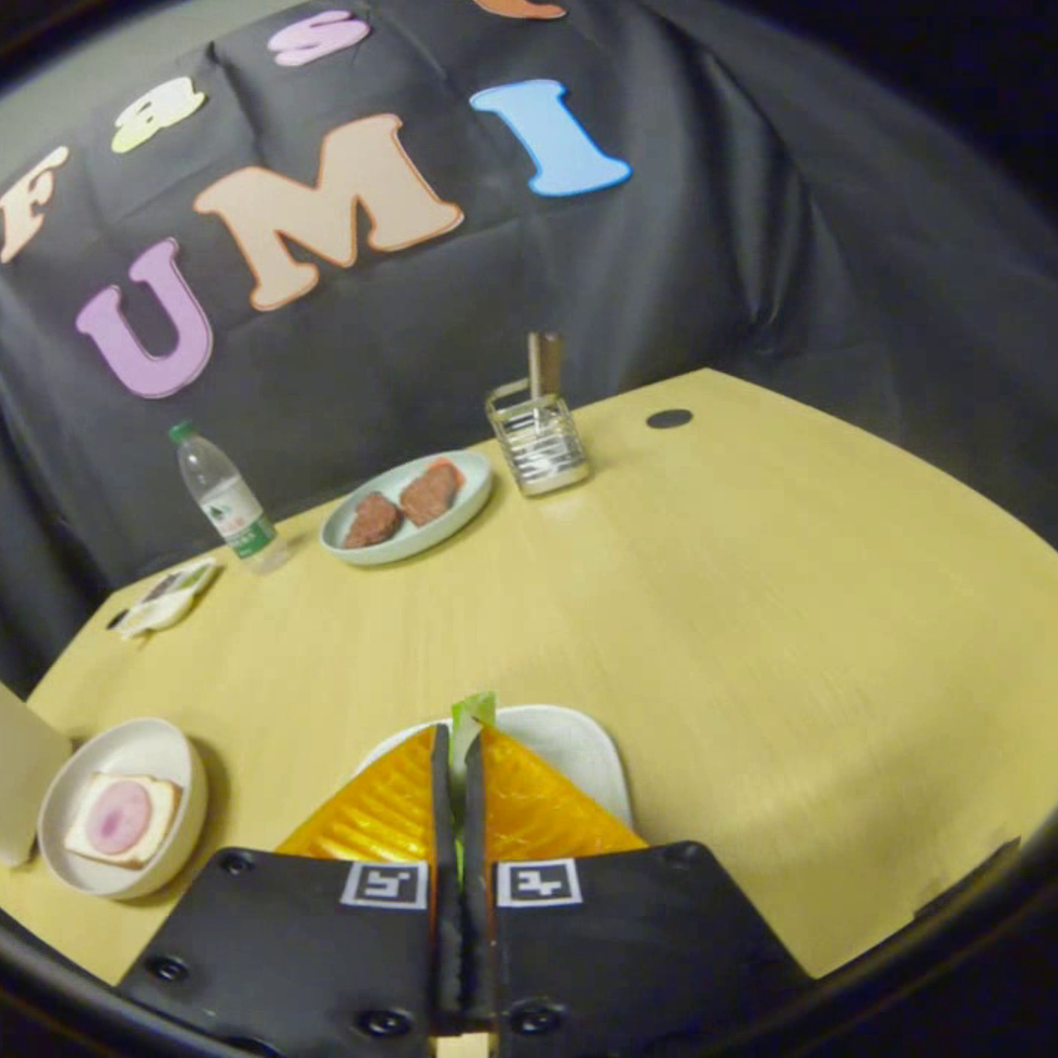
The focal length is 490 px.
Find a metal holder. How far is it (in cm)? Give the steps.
Position in the image: (539, 435)
Endpoints: (492, 424), (569, 407)
Size in pixels = sqrt((569 - 492)^2 + (424 - 407)^2) = 79 px
Physical size: about 8.0 cm
Depth = focal length * physical size / size in pixels = 490 * 8.0 / 79 = 49.6 cm
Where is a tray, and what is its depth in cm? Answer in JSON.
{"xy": [574, 743], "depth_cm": 22.2}
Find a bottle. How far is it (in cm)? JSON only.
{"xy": [225, 494], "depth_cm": 55.1}
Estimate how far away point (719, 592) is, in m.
0.285
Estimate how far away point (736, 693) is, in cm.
21.8
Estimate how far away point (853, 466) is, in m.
0.318
